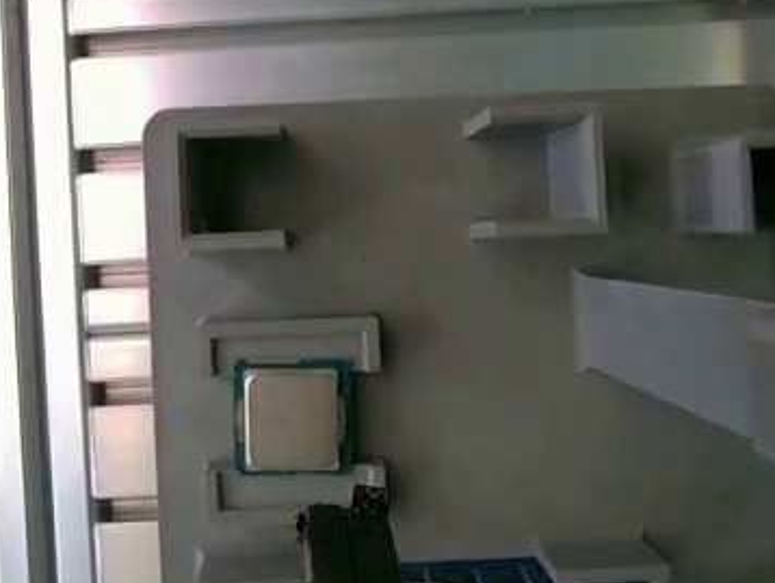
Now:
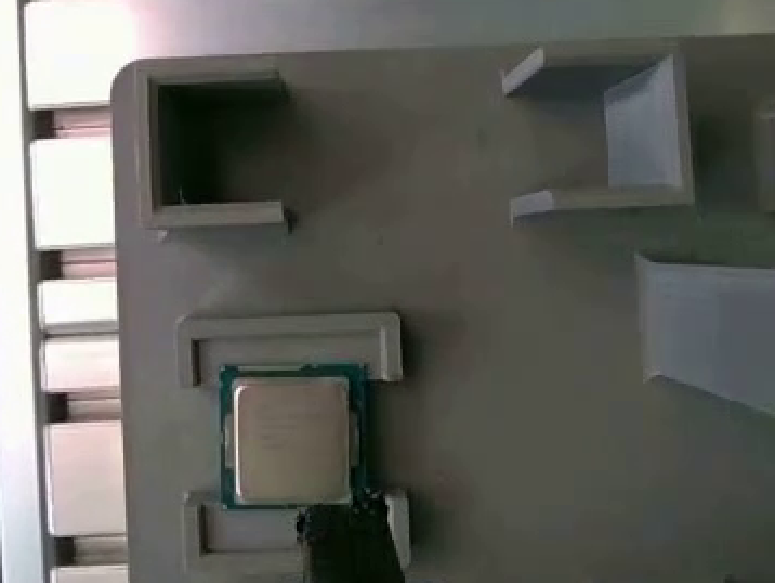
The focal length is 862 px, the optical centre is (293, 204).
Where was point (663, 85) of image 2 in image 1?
[586, 138]
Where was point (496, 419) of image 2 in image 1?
[458, 403]
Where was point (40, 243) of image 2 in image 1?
[83, 259]
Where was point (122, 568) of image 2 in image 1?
[153, 525]
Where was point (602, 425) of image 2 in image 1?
[544, 408]
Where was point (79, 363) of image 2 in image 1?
[116, 357]
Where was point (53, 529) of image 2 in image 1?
[95, 493]
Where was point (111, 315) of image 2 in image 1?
[143, 318]
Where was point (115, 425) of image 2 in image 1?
[147, 408]
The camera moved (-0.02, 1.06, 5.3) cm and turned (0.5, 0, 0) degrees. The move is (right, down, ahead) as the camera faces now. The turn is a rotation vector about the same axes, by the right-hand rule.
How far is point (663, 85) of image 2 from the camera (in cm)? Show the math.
Match in image 1: (586, 138)
Lens distortion: small
With the camera's turn undone = (586, 138) rotated by (-0.5, 0, 0) degrees = (586, 146)
Parallax in x = 586 − 663 = -77 px
Pixels from centre = 586 − 293 = 293 px
Depth = (focal length × move right − pixels from centre × move ahead) / parallax = (862 × (-0.02) − 293 × 5.3) / (-77) = (-17.24 − 1552.9) / (-77) = -1570.14 / (-77) = 20.4 cm
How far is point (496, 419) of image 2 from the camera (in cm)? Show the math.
Match in image 1: (458, 403)
Lens distortion: small
With the camera's turn undone = (458, 403) rotated by (-0.5, 0, 0) degrees = (458, 411)
Parallax in x = 458 − 496 = -38 px
Pixels from centre = 458 − 293 = 165 px
Depth = (focal length × move right − pixels from centre × move ahead) / parallax = (862 × (-0.02) − 165 × 5.3) / (-38) = (-17.24 − 874.5) / (-38) = -891.74 / (-38) = 23.5 cm
